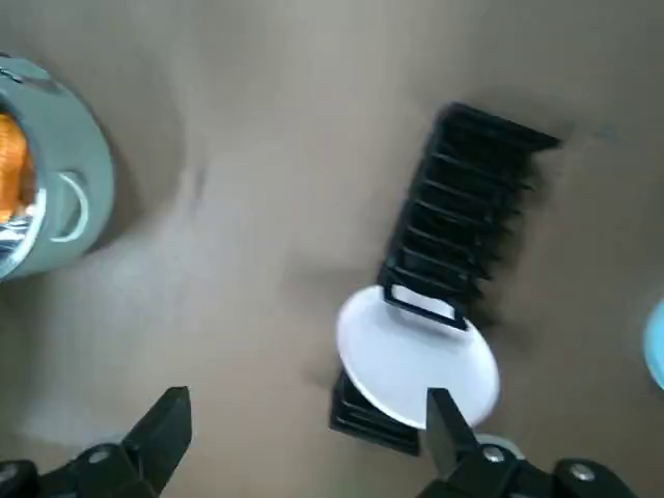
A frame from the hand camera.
The horizontal offset in the image from the tool tip to the lid at column 397, row 353 is 3.1 inches to the right.
The axial distance from the jaws to the lid at column 397, row 353 is 11.1 inches.
